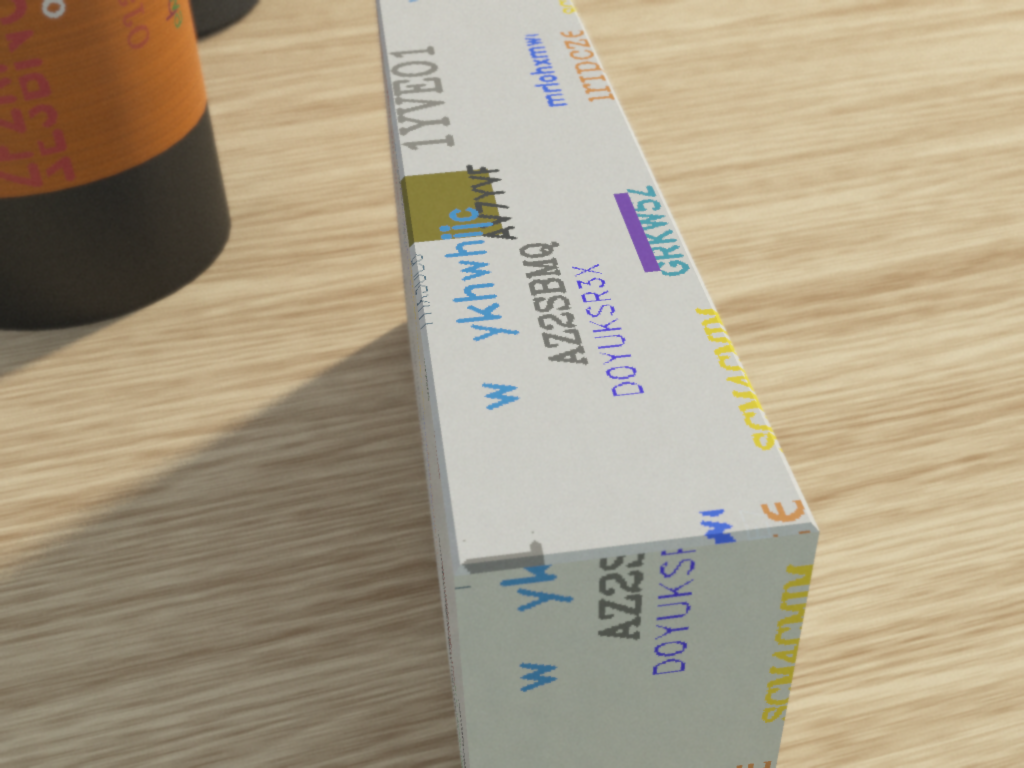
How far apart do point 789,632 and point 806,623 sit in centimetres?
10.0

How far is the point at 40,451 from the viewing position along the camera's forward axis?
0.929 feet

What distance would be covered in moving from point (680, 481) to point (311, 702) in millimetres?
115

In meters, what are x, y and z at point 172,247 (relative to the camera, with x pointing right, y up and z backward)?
(-0.091, 0.036, -0.326)

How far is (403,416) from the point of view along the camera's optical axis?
28.9 centimetres

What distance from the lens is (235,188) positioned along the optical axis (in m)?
0.376

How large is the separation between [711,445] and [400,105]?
0.328 feet

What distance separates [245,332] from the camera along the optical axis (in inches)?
12.50

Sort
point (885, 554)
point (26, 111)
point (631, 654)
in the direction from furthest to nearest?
point (26, 111), point (885, 554), point (631, 654)

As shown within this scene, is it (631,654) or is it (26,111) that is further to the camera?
(26,111)

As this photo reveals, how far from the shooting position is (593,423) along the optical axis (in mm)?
146

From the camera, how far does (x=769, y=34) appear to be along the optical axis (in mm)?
456

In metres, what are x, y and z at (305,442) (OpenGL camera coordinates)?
(-0.048, -0.014, -0.283)

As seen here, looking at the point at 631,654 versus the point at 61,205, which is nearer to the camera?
the point at 631,654

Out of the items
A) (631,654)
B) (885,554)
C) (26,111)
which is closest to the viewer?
(631,654)

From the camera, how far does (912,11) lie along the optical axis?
46.9 centimetres

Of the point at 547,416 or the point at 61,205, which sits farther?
the point at 61,205

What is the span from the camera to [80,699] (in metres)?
0.228

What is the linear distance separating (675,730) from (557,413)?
4.2 cm

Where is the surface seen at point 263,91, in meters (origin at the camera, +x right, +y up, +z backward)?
(-0.087, 0.103, -0.429)

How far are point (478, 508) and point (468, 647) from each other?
0.016 m

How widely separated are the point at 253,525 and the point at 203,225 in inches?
4.23

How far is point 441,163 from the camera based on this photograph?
19.6 cm
